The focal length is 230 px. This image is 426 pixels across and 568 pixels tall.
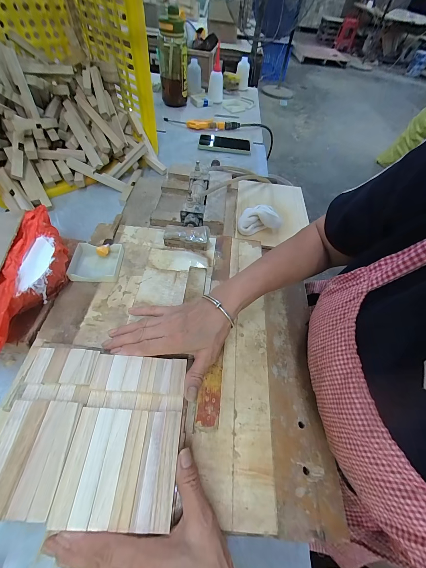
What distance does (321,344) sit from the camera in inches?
10.02

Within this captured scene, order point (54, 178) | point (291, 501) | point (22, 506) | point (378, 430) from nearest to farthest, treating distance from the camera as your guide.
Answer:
point (378, 430) < point (22, 506) < point (291, 501) < point (54, 178)

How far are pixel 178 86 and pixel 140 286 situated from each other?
2.968 ft

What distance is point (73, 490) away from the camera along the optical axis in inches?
8.42

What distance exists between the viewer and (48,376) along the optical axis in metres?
0.267

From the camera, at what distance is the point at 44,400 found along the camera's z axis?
25.4 cm

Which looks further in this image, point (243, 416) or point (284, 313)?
point (284, 313)

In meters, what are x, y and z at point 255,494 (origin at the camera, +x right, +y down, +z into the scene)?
(0.046, 0.226, 0.250)

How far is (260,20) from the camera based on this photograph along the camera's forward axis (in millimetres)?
1432

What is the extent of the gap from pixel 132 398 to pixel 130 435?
0.037m

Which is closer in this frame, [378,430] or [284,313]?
[378,430]

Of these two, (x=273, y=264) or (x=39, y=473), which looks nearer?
(x=39, y=473)

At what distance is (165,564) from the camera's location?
186 mm

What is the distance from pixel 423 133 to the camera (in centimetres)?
176.9

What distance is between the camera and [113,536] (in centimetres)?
19.8

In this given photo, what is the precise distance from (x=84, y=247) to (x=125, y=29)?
0.474 m

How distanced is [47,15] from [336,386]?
0.960 metres

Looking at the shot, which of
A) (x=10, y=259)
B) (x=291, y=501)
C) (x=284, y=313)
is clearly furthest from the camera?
(x=284, y=313)

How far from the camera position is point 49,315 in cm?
34.5

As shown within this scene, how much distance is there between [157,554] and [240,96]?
4.496 feet

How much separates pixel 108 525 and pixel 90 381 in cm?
12.8

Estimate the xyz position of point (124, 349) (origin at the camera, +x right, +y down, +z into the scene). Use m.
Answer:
(-0.109, 0.081, 0.287)

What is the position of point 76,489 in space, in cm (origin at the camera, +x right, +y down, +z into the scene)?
(-12.6, 19.0, 21.5)
